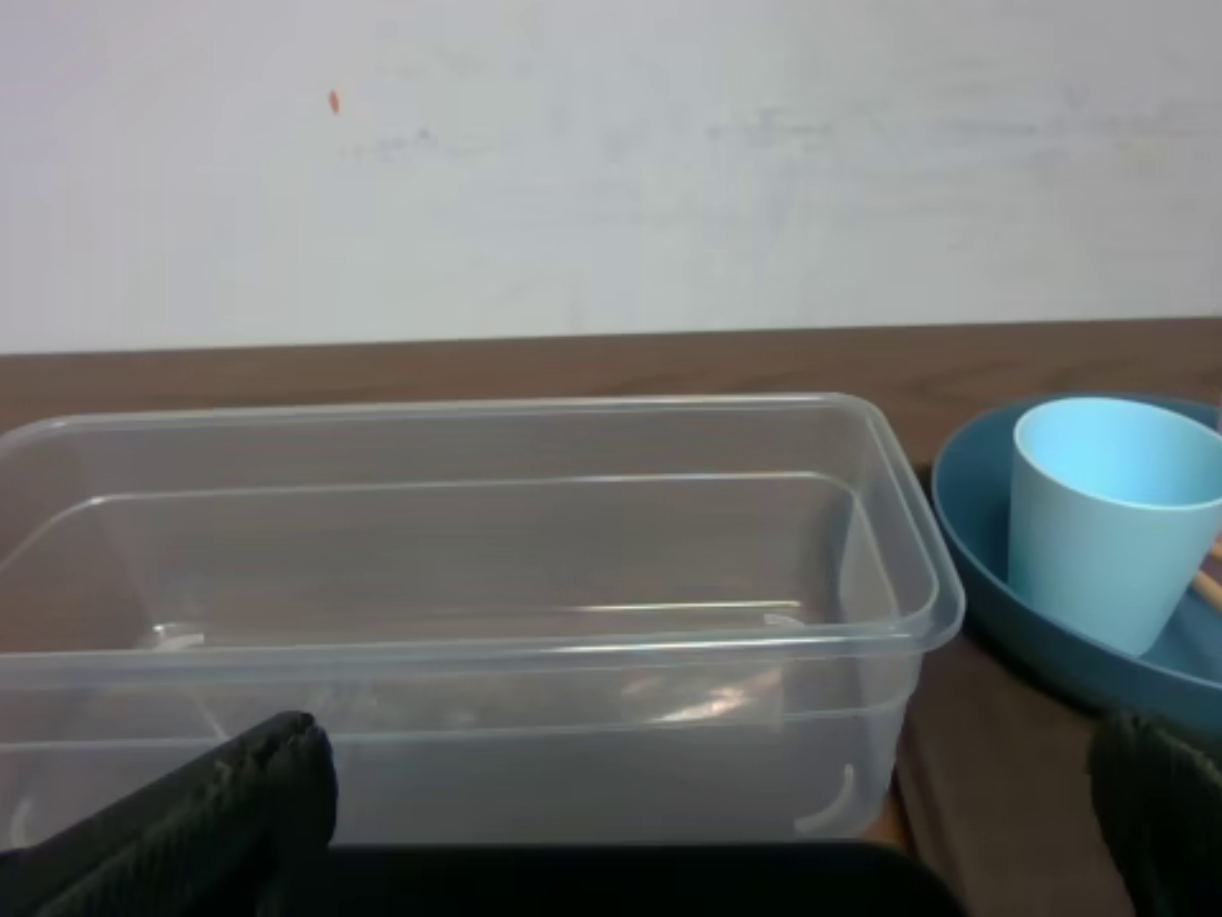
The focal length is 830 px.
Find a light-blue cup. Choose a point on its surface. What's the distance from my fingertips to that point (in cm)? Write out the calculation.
Where the fingertips would meet: at (700, 753), depth ≈ 9.5 cm
Light-blue cup: at (1129, 472), depth ≈ 32.3 cm
Forward = object depth − fingertip depth = 32.3 − 9.5 = 22.8 cm
Right of the fingertips ≈ 16.6 cm
Down from the fingertips ≈ -2.9 cm
Straight-line distance = √(forward² + right² + down²) = √(22.8² + 16.6² + (-2.9)²) = 28.4 cm
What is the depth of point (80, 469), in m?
0.308
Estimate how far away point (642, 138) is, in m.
0.539
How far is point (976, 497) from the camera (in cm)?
36.8
